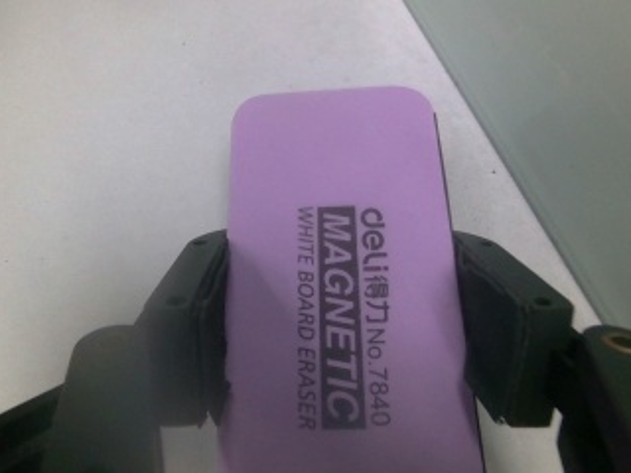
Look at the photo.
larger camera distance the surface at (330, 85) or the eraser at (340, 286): The surface at (330, 85).
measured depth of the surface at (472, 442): 7.3 cm.
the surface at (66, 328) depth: 12.1 cm.
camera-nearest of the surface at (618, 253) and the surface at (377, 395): The surface at (377, 395).
